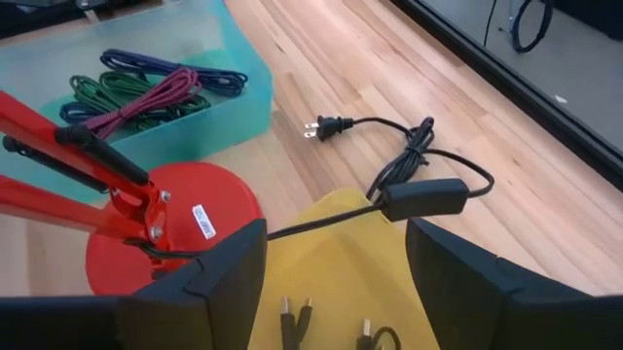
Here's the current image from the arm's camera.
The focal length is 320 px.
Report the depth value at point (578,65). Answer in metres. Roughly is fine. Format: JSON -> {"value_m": 1.68}
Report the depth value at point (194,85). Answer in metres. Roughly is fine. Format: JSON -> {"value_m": 0.32}
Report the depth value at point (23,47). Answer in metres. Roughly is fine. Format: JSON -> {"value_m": 0.33}
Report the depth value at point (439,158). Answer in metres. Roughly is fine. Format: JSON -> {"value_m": 0.33}
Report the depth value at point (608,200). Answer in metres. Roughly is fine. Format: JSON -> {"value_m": 0.30}
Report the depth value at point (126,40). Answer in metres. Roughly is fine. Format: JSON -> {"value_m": 0.37}
